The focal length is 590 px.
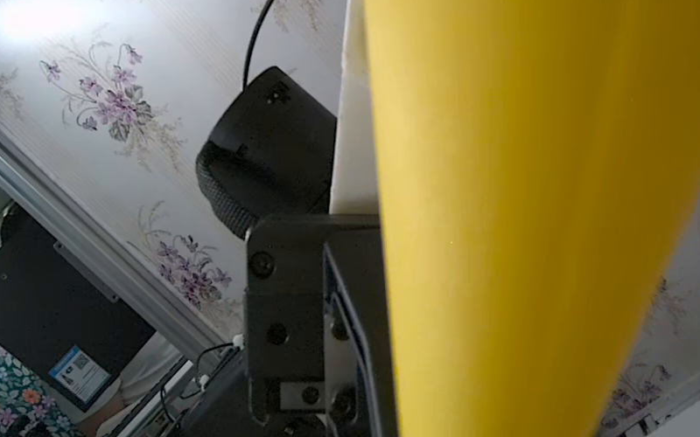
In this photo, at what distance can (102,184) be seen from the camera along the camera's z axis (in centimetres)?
76.0

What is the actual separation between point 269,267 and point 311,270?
1.2 centimetres

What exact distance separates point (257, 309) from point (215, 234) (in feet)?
1.965

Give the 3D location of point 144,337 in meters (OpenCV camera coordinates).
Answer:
(-0.300, 0.165, 0.943)

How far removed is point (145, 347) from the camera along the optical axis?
37.69 inches

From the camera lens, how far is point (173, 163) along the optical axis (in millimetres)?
739

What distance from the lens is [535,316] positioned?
2.33 inches

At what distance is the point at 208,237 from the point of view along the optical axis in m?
0.769

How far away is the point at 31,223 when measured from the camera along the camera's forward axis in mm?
873

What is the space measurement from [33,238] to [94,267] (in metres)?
0.164

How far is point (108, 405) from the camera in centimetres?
93.5

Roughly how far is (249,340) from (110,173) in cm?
62.6

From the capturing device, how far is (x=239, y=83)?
2.282 ft

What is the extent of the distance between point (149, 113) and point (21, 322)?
0.350 meters

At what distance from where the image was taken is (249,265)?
0.591 feet

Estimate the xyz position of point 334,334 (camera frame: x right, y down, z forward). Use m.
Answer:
(-0.003, 0.030, 0.170)

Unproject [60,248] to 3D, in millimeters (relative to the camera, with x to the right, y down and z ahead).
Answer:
(-398, 37, 890)

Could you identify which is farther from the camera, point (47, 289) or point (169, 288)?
point (47, 289)

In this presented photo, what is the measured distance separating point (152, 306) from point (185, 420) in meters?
0.347
